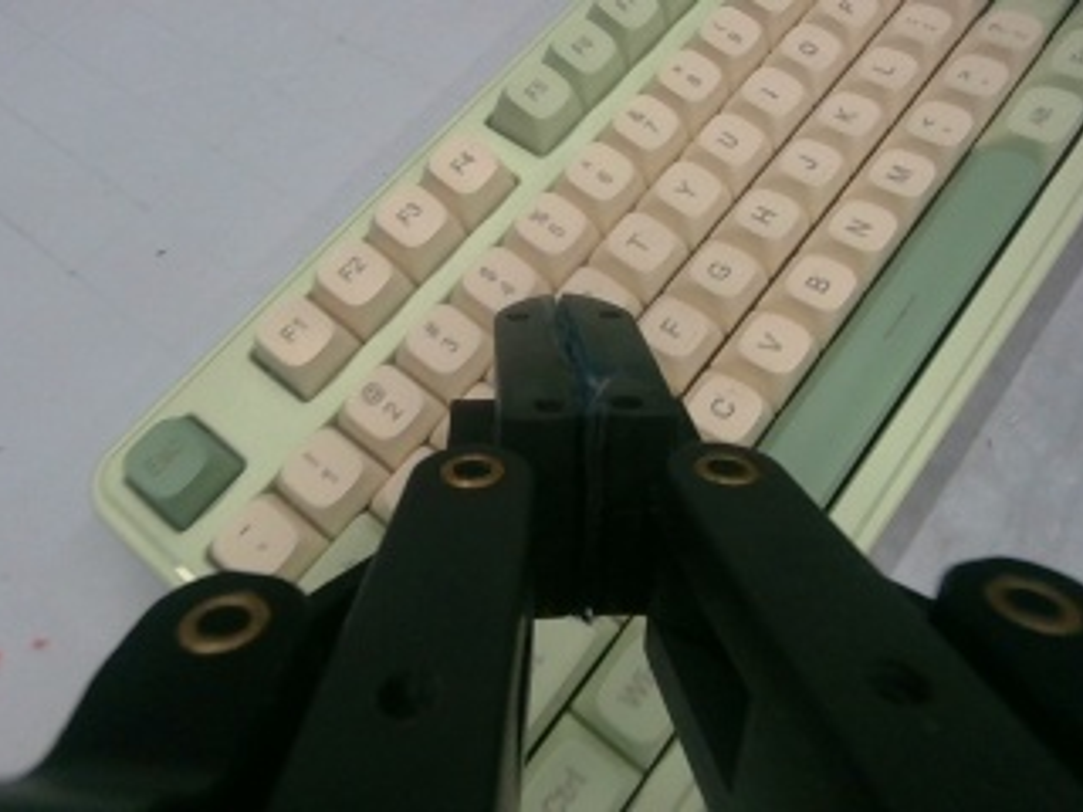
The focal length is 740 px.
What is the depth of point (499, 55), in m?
0.246
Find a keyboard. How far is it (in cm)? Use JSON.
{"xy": [803, 174], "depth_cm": 17.4}
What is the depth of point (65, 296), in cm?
22.2
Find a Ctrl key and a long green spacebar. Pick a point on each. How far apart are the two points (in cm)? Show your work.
Ctrl key: pixel (181, 465), depth ≈ 15.1 cm
Long green spacebar: pixel (824, 431), depth ≈ 15.0 cm
Offset across the image ≈ 13.2 cm
Depth offset = 15.1 - 15.0 = 0.1 cm
Total distance = √(offset across the image² + depth offset²) = √(13.2² + 0.1²) = 13.2 cm
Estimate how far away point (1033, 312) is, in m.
0.186
